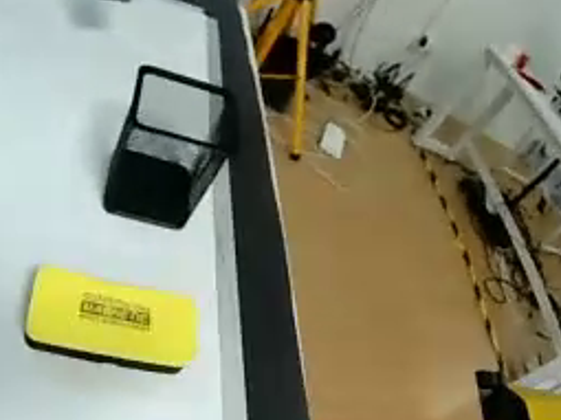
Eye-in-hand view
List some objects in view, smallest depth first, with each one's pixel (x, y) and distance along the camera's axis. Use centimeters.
- yellow whiteboard eraser: [71, 313], 26.5 cm
- black mesh pen holder: [146, 128], 29.9 cm

